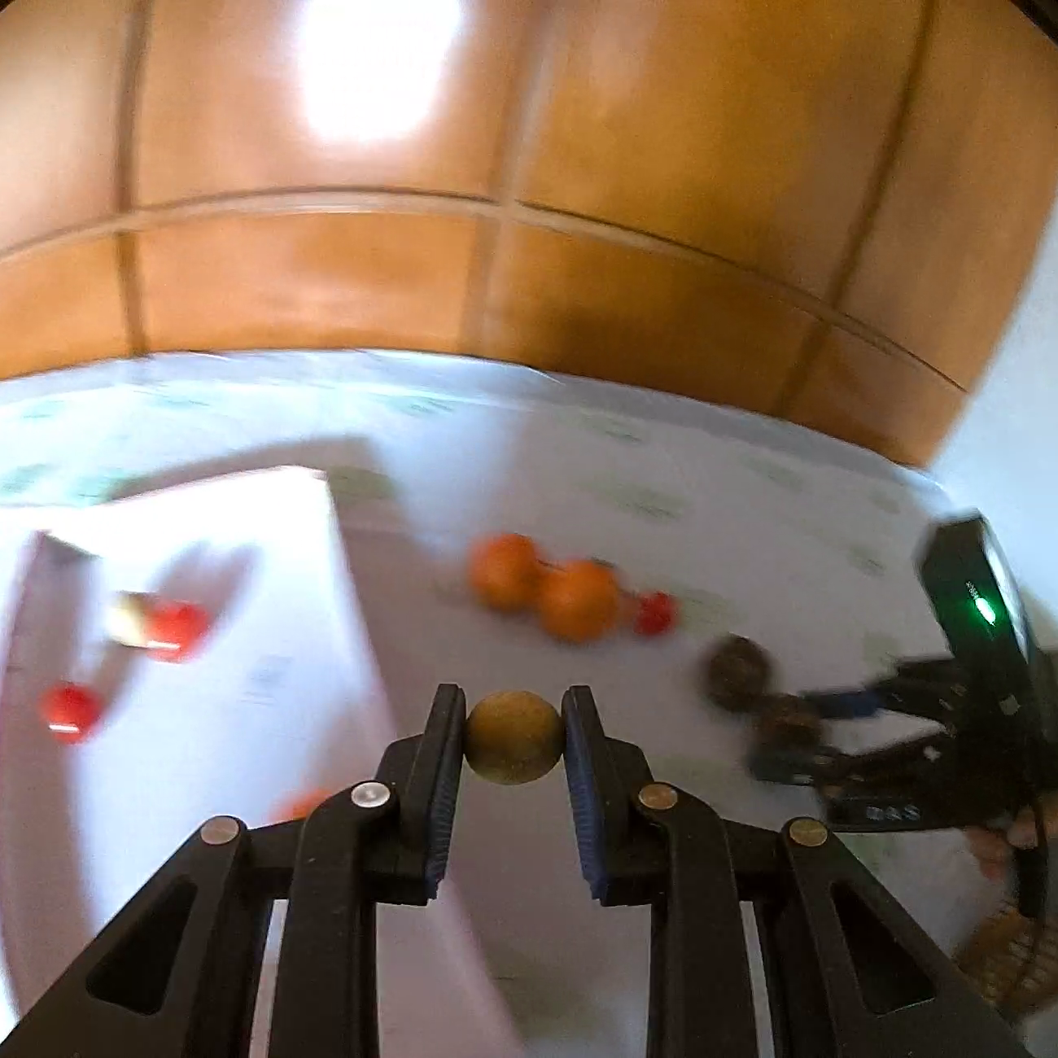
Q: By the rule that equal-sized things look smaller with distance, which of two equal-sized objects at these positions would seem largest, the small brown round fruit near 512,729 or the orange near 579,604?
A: the small brown round fruit
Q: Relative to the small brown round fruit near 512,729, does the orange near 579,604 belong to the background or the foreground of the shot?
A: the background
